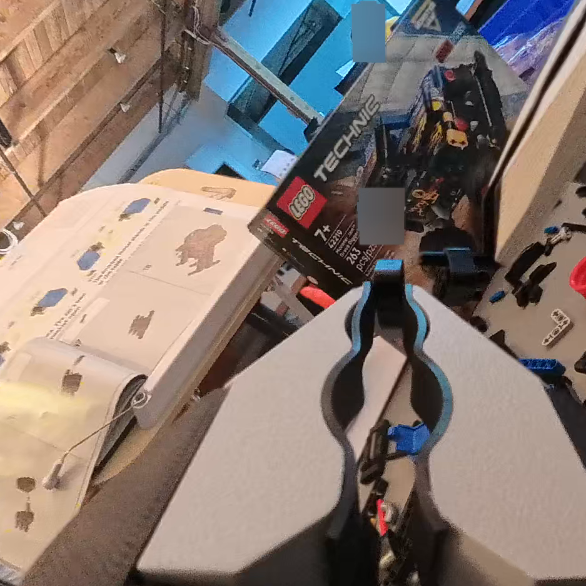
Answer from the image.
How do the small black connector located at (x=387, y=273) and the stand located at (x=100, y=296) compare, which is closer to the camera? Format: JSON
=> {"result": "small black connector"}
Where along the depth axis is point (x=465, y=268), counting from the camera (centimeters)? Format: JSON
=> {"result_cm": 14.3}
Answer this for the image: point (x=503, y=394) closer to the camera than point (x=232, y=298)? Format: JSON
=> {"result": true}
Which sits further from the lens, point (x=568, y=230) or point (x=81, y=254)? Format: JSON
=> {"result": "point (x=81, y=254)"}
